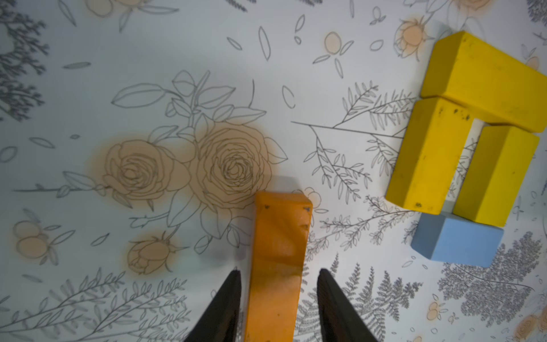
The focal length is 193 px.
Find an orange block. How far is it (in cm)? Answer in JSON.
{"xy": [279, 231], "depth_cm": 9.2}
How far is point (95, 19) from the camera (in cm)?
7.3
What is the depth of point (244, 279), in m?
0.110
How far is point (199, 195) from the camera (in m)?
0.094
